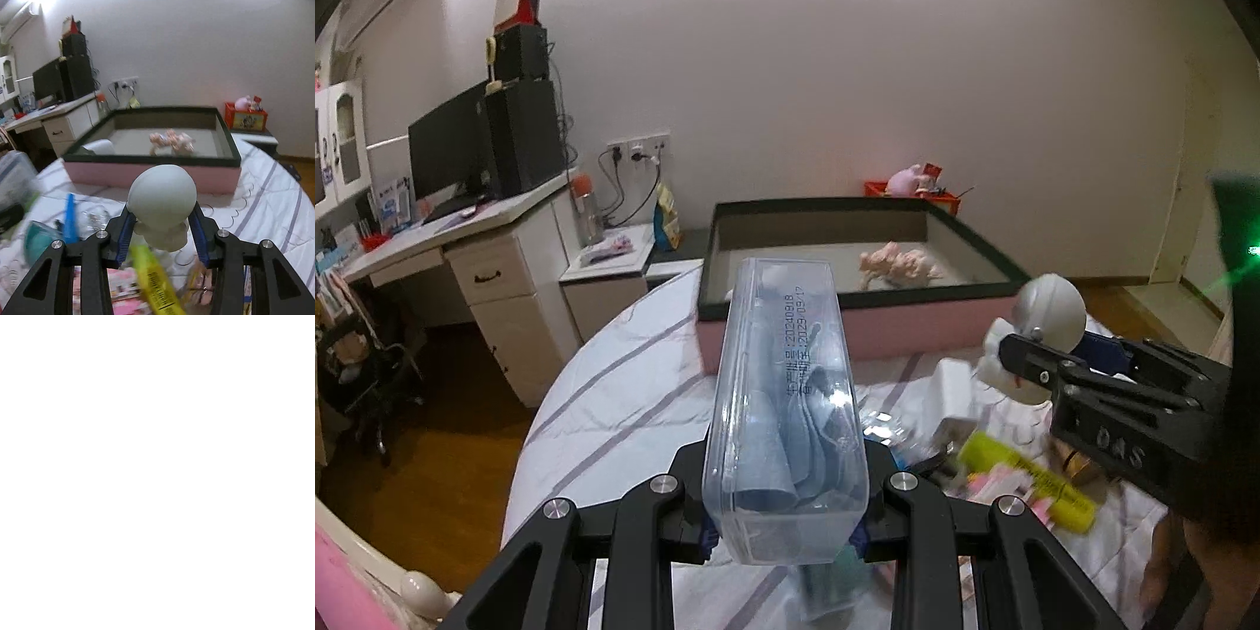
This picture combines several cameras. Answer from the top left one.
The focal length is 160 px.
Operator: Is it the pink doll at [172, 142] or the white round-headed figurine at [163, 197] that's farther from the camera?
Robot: the pink doll
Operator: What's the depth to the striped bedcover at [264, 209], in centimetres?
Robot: ~16.3 cm
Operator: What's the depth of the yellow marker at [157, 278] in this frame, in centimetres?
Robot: ~11.0 cm
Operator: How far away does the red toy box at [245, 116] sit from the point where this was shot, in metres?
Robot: ~0.997 m
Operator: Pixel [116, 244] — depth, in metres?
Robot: ~0.069 m
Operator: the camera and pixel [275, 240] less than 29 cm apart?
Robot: yes
